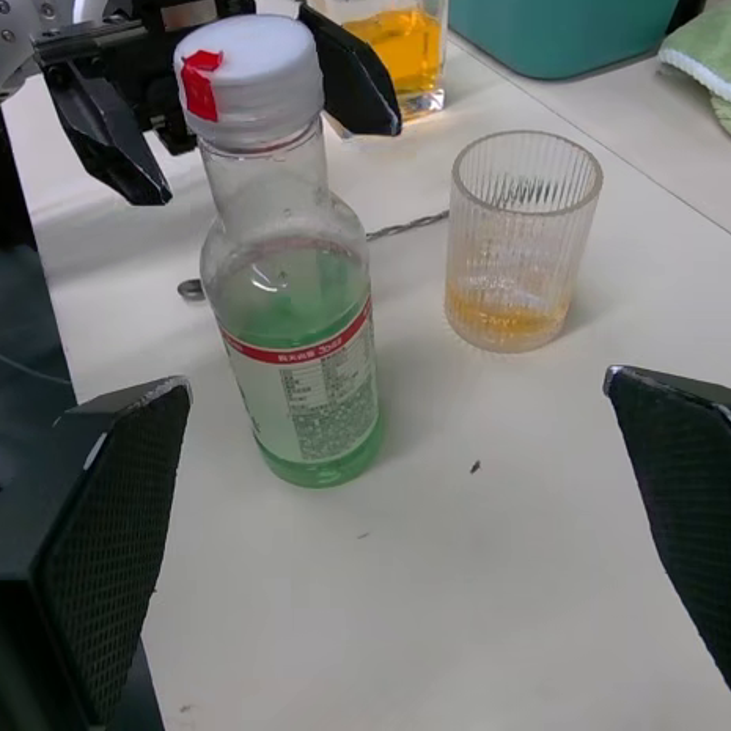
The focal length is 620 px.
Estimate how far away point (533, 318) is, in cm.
31.2
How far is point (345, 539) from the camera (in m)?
0.272
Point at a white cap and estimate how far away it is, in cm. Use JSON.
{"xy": [252, 82], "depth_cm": 14.7}
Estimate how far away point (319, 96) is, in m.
0.164
